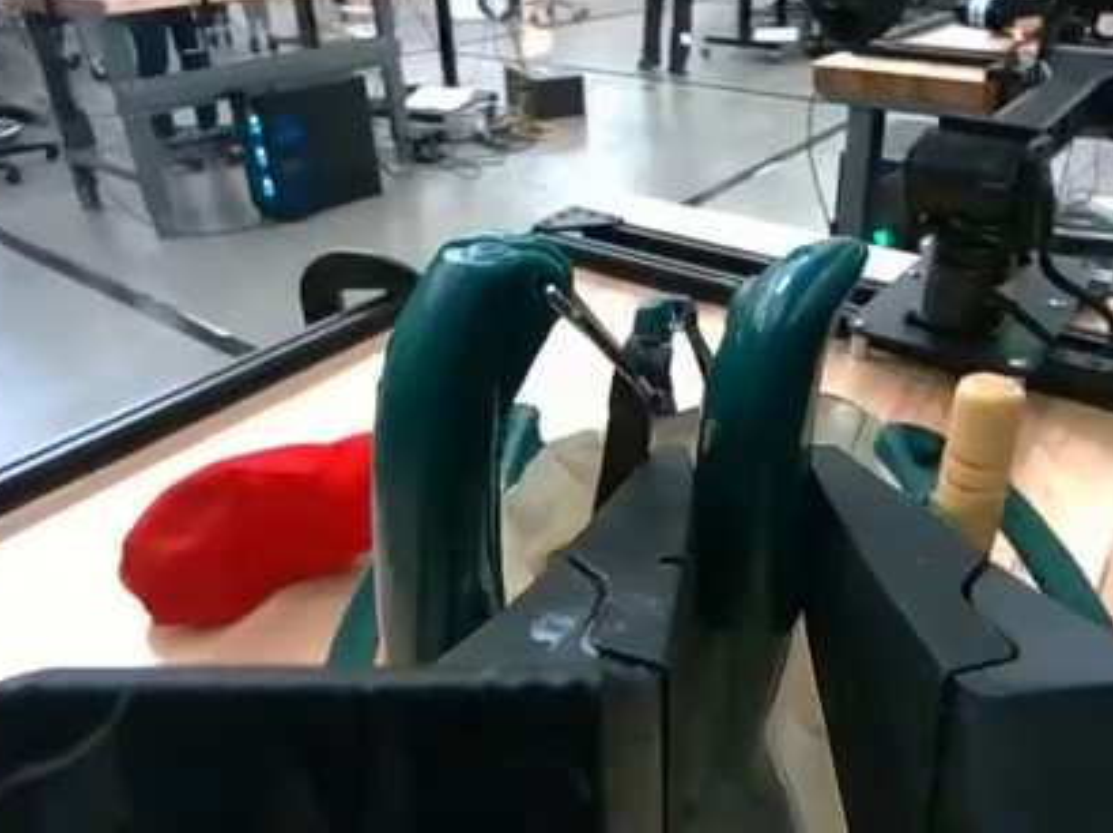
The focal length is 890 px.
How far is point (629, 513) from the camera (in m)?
0.085
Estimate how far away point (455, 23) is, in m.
4.899
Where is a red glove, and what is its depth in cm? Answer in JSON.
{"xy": [259, 524], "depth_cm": 39.4}
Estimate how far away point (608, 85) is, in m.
5.291
